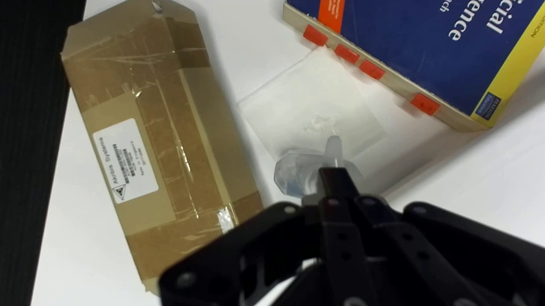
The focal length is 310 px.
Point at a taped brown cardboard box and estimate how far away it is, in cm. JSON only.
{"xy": [152, 102], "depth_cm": 30.1}
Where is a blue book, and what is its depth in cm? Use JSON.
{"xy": [449, 50], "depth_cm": 31.1}
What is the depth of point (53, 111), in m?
1.17
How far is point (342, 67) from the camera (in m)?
0.35
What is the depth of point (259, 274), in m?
0.11
